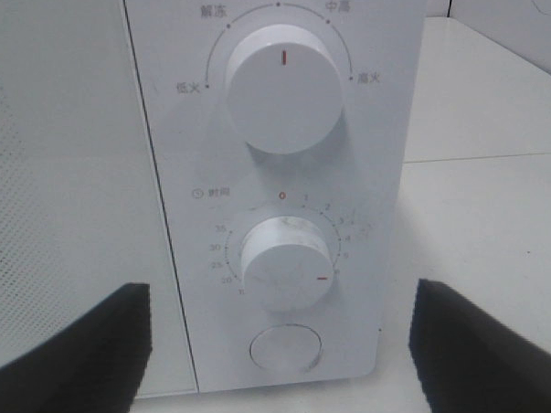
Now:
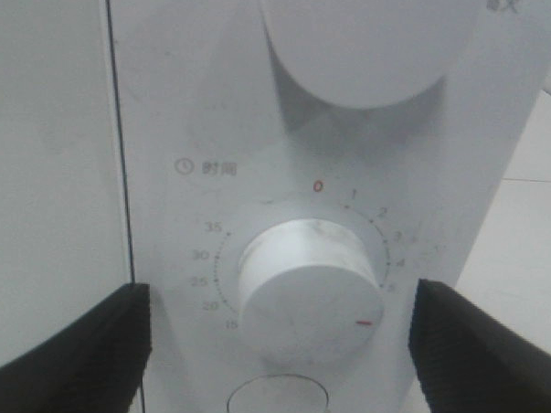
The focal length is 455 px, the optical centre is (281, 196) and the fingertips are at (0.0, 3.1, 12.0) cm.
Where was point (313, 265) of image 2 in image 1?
[280, 245]
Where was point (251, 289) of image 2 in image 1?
[246, 264]
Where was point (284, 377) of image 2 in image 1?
[285, 327]
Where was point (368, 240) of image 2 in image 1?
[322, 226]
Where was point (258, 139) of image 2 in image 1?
[239, 172]
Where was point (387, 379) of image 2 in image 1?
[358, 321]
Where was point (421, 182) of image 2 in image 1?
[348, 185]
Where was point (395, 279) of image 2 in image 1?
[346, 249]
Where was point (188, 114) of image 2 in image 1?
[196, 163]
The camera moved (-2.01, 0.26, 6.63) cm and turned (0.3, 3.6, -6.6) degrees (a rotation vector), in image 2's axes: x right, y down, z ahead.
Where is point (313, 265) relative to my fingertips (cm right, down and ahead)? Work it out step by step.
Match in image 1: (280, 245)
Lens distortion: small
With the camera's turn undone = (280, 245) rotated by (-0.3, -3.6, 6.6) degrees = (246, 245)
Parallax in x = 246 - 313 = -67 px
Pixels from centre = 246 - 281 = -35 px
Depth = (focal length × move right - pixels from centre × move ahead) / parallax = (455 × (-2.01) - (-35) × 6.63) / (-67) = (-914.55 - (-232.05)) / (-67) = -682.5 / (-67) = 10.2 cm
Right of the camera = (x - centre x) × depth / focal length = (313 - 281) × 10.2 / 455 = 0.7 cm
Down from the camera = (y - centre y) × depth / focal length = (265 - 196) × 10.2 / 455 = 1.5 cm
From the fingertips = (right, down, depth) - fingertips = (0.7, 1.5, 10.2) - (0.0, 3.1, 12.0) = (0.7, -1.6, -1.8) cm
Between the fingers? no
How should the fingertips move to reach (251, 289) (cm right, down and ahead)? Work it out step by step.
Match in image 1: (246, 264)
Lens distortion: small
With the camera's turn undone = (246, 264) rotated by (-0.3, -3.6, 6.6) degrees = (209, 261)
Parallax in x = 209 - 251 = -42 px
Pixels from centre = 209 - 281 = -72 px
Depth = (focal length × move right - pixels from centre × move ahead) / parallax = (455 × (-2.01) - (-72) × 6.63) / (-42) = (-914.55 - (-477.36)) / (-42) = -437.19 / (-42) = 10.4 cm
Right of the camera = (x - centre x) × depth / focal length = (251 - 281) × 10.4 / 455 = -0.7 cm
Down from the camera = (y - centre y) × depth / focal length = (289 - 196) × 10.4 / 455 = 2.1 cm
From the fingertips = (right, down, depth) - fingertips = (-0.7, 2.1, 10.4) - (0.0, 3.1, 12.0) = (-0.7, -1.0, -1.6) cm
Between the fingers? maybe
